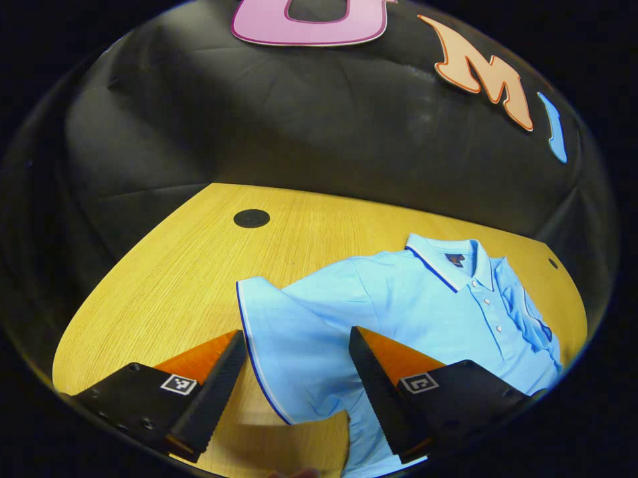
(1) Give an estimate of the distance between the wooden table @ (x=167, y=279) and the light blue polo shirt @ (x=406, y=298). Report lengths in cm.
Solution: 25
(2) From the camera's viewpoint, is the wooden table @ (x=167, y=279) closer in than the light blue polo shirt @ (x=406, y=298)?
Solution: yep
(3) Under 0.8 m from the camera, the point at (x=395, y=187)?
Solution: yep
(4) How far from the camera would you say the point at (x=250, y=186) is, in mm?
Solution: 382
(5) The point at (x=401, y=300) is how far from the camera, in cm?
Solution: 20
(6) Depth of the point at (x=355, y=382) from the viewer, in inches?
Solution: 5
